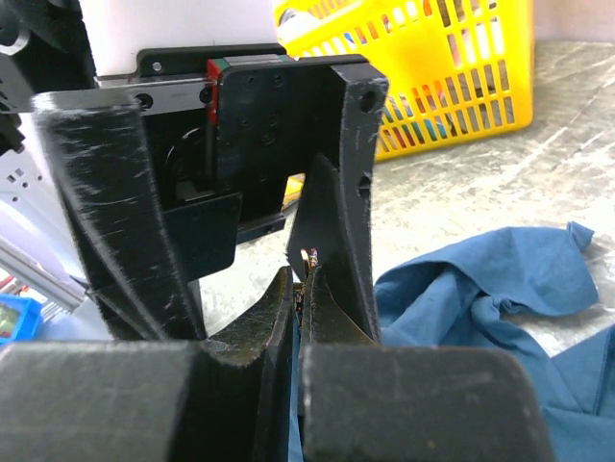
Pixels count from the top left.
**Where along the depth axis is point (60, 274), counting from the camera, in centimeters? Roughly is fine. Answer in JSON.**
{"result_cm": 83}

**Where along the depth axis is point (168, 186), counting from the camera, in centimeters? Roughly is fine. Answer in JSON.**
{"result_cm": 14}

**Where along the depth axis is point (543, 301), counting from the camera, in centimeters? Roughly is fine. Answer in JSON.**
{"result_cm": 31}

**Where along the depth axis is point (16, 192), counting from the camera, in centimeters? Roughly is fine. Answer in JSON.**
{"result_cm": 42}

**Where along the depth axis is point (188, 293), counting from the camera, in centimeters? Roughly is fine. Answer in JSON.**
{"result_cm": 12}

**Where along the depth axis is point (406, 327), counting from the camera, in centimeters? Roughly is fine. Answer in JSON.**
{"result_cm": 31}

